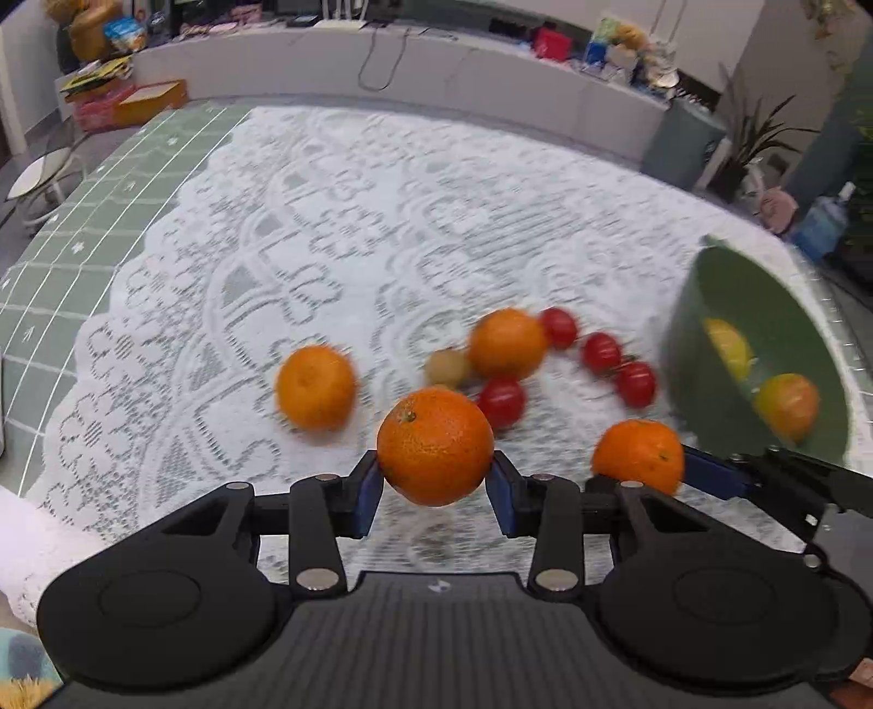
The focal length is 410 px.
Distance of the rounder orange-yellow fruit near (435,442) relative to the deep green plastic bowl near (729,286) in cm? No need to be exact. Leave out the unit.
32
Width of the rounder orange-yellow fruit near (435,442) please. (Unit: cm) No need to be exact. Leave out the unit.
4
How far back from the lens is the small red cherry tomato near (501,402) in cm? No need to be exact. Leave out the unit.
22
Distance of the deep green plastic bowl from the lens in cm? No need to be exact. Leave out the unit.
29
